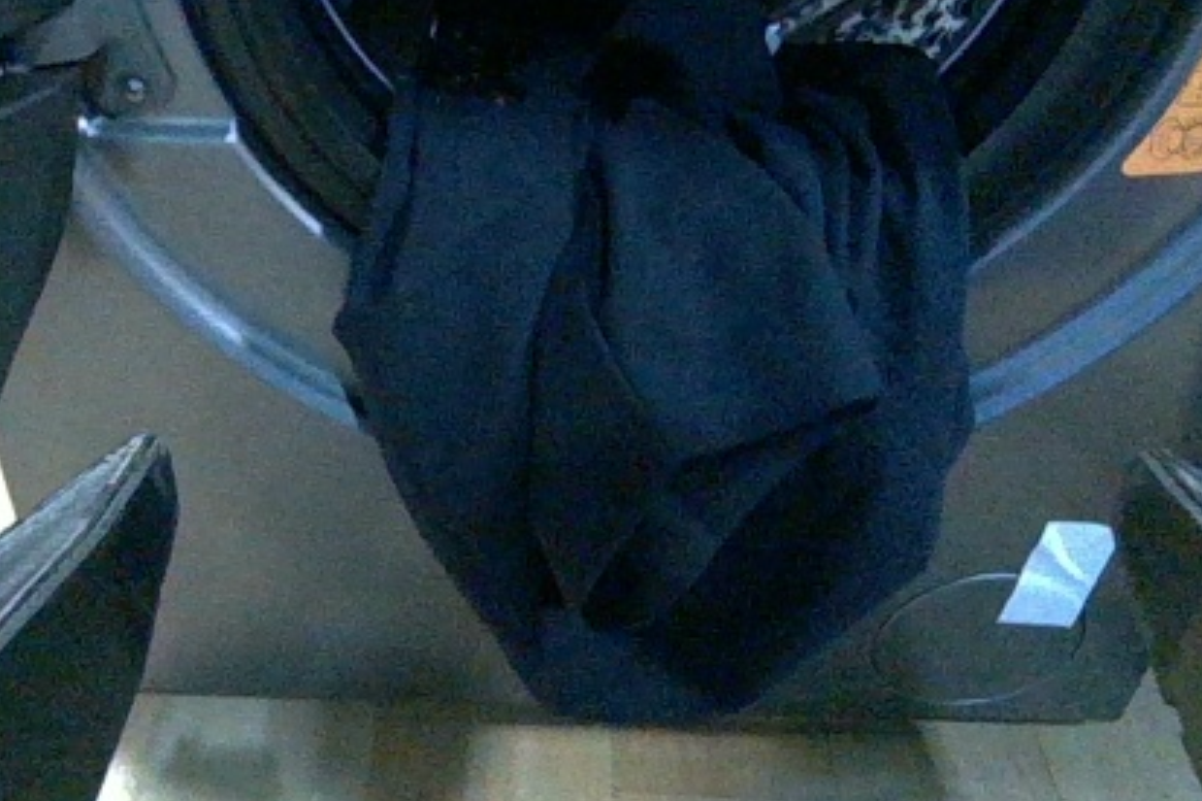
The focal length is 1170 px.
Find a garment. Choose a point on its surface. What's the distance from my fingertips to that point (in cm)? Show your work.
Where the fingertips would meet: pixel (644, 474), depth: about 10.2 cm
Garment: pixel (659, 339), depth: about 42.4 cm
Forward = object depth - fingertip depth = 42.4 - 10.2 = 32.2 cm
Right of the fingertips: about 3.8 cm
Down from the fingertips: about 0.9 cm
Straight-line distance = sqrt(forward^2 + right^2 + down^2) = sqrt(32.2^2 + 3.8^2 + 0.9^2) = 32.4 cm
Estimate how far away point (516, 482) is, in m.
0.458
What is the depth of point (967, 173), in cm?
50.4
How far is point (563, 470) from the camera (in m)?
0.444
